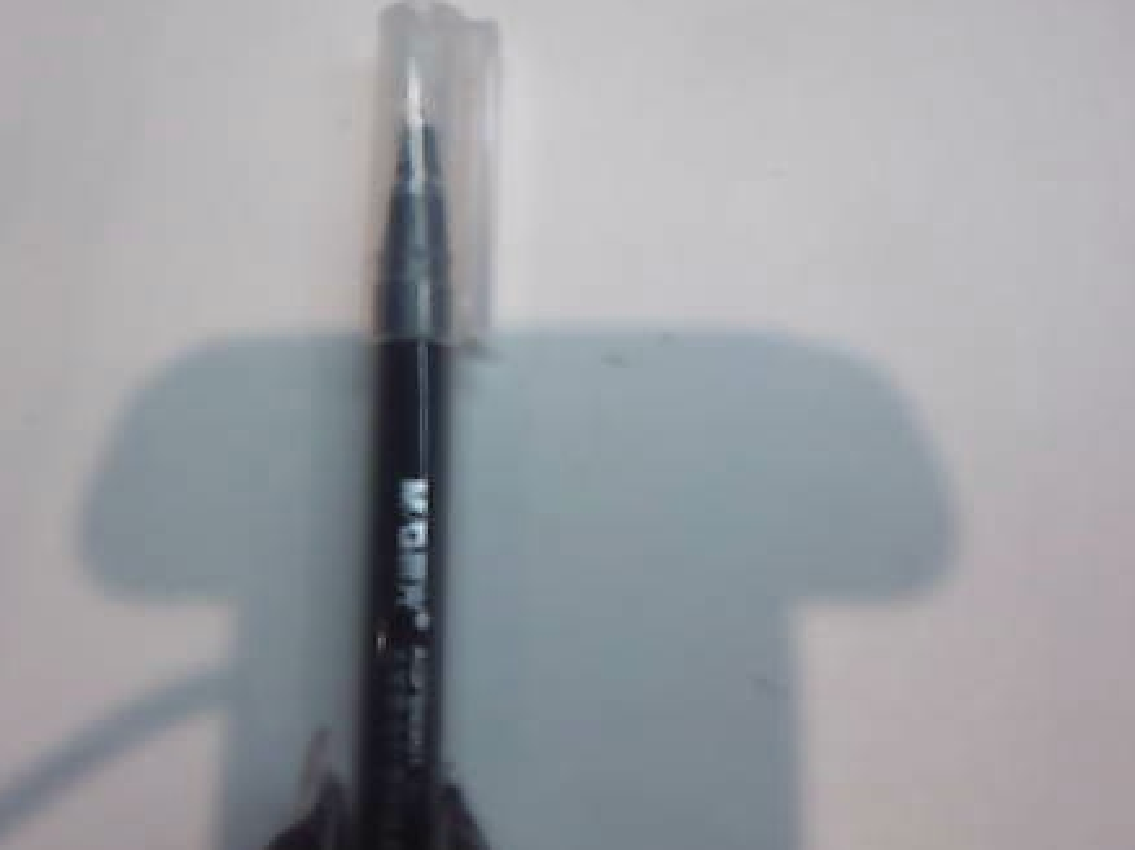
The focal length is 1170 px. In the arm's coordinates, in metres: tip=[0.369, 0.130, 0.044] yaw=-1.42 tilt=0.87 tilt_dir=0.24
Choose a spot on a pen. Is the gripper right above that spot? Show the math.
Pen: at (413, 400)
Where the gripper would land: (401, 797)
Error right in the picture ≈ 0.000 m
Error up in the picture ≈ 0.036 m
Picture right, in the arm's axes = (cos(yaw), sin(yaw)) = (cos(-1.42), sin(-1.42)) = (0.150, -0.989)
Picture up, in the arm's axes = (-sin(yaw), cos(yaw)) = (0.989, 0.150)
Move = error right × picture right + error up × picture up = 0.000 × (0.150, -0.989) + 0.036 × (0.989, 0.150) = (0.036, 0.005) m
Target = tip + move = (0.369, 0.130) + (0.036, 0.005) = (0.405, 0.135) m
Distance to move = √(0.036² + 0.005²) = 0.036 m
Lined up (within 0.02 m)? 0.036 ≥ 0.02, so no
